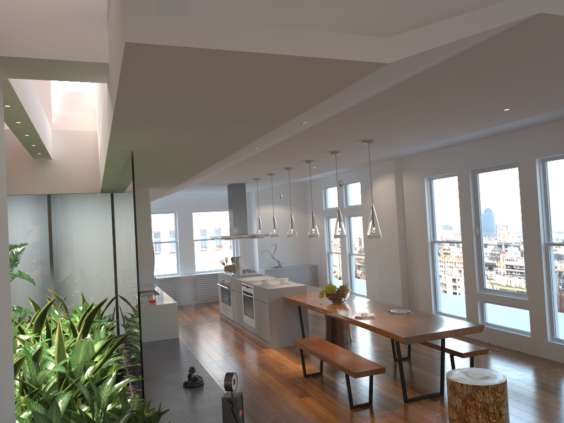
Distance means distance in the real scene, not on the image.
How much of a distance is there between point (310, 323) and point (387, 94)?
5.91 m

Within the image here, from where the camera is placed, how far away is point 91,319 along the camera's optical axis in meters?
4.84

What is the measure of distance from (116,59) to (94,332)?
335 centimetres

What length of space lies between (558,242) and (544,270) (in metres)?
0.36

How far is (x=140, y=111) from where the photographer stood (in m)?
2.19

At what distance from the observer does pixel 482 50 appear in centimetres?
240

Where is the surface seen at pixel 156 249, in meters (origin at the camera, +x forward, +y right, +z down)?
(11.15, -2.87, 0.86)

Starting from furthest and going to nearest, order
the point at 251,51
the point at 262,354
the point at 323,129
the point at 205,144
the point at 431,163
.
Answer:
the point at 431,163 > the point at 262,354 > the point at 323,129 > the point at 205,144 > the point at 251,51

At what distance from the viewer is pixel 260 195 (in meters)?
11.4

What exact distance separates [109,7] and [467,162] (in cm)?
566

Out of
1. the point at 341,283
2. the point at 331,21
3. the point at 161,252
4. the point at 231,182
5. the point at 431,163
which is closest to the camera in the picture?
the point at 331,21

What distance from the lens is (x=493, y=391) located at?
377 centimetres

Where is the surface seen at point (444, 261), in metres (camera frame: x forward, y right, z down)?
(7.38, 2.46, 0.75)

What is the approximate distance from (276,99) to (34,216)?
17.0 ft

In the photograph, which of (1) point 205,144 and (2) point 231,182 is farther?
(2) point 231,182

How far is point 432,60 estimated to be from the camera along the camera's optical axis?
228cm

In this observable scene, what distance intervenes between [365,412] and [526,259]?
293 centimetres

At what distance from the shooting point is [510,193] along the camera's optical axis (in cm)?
618

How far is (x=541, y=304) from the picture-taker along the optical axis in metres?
5.72

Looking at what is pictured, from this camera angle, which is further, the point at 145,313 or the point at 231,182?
the point at 231,182

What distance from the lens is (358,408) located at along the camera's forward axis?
4473 mm

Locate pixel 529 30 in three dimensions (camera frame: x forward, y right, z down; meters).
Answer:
(2.16, 1.09, -0.80)

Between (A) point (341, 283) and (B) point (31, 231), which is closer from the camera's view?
(B) point (31, 231)
